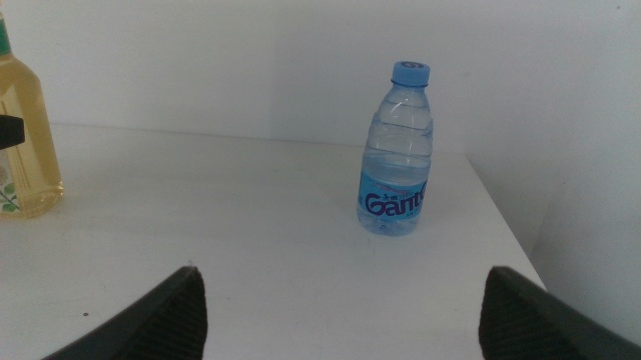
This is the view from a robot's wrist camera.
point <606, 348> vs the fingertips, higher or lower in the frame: Lower
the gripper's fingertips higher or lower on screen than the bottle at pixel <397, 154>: Lower
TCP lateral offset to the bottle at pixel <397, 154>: Right: 0.062 meters
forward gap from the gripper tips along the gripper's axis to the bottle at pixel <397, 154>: 0.290 meters
